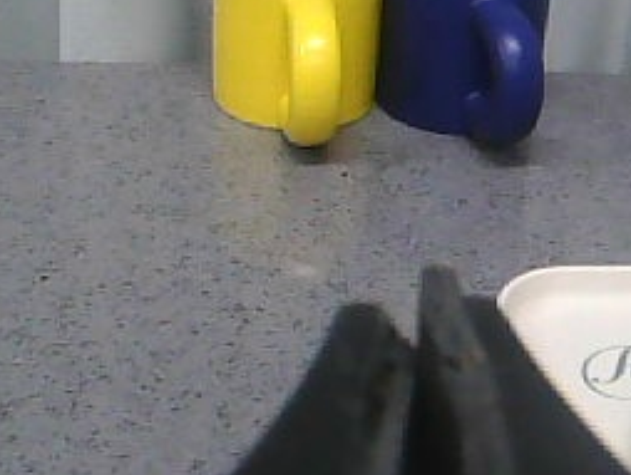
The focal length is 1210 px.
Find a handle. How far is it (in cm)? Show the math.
Position in the image: (500, 110)
Opposite edges: (500, 146), (511, 2)
Apparent size = √((511 − 500)² + (146 − 2)²) = 144 px
Actual size ≈ 7.1 cm
Depth = focal length × actual size / apparent size = 1210 × 7.1 / 144 = 59.7 cm
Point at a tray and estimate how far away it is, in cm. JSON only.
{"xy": [599, 327], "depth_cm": 47.4}
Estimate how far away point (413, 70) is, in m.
0.625
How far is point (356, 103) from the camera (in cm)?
63.4
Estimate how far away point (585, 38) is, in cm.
72.1
